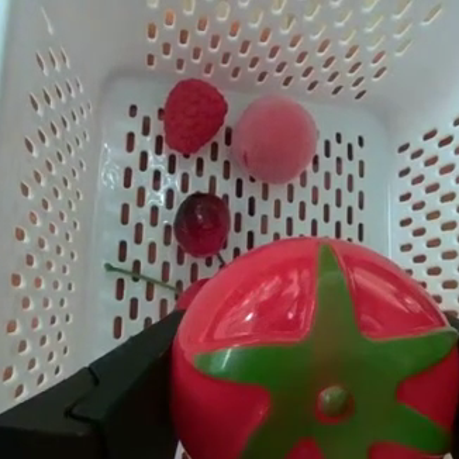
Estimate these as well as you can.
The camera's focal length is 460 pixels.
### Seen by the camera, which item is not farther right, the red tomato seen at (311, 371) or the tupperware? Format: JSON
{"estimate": "the tupperware"}

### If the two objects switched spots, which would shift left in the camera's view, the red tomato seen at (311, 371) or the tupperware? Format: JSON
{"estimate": "the red tomato"}

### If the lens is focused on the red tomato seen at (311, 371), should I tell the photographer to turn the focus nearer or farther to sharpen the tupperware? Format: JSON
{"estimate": "farther"}

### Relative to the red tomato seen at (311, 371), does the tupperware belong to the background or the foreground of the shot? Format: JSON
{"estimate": "the background"}

